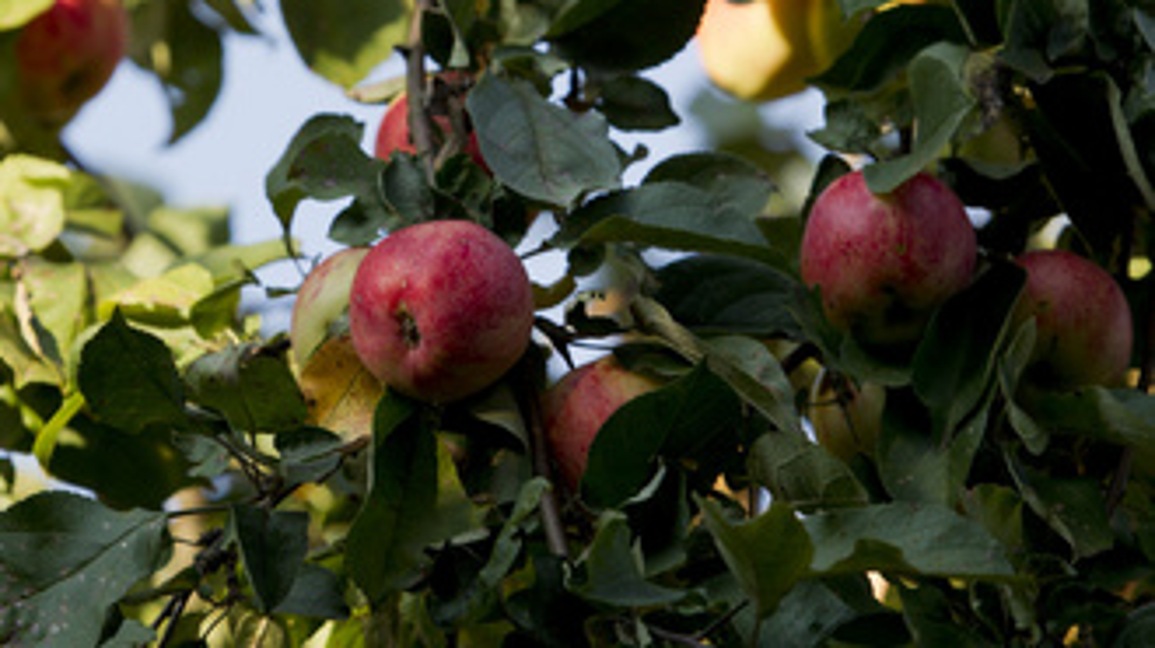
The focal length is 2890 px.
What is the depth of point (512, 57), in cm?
121.7
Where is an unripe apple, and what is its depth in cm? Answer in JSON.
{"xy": [887, 257], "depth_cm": 112.5}
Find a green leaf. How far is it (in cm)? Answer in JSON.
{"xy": [904, 544], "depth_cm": 97.6}
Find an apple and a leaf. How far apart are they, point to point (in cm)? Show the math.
Apple: pixel (439, 309), depth ≈ 105.8 cm
Leaf: pixel (404, 499), depth ≈ 104.9 cm
Offset across the image ≈ 7.0 cm
Depth offset = 105.8 - 104.9 = 0.9 cm
Total distance = √(offset across the image² + depth offset²) = √(7.0² + 0.9²) = 7.1 cm
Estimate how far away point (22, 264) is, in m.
1.410
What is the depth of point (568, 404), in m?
1.119
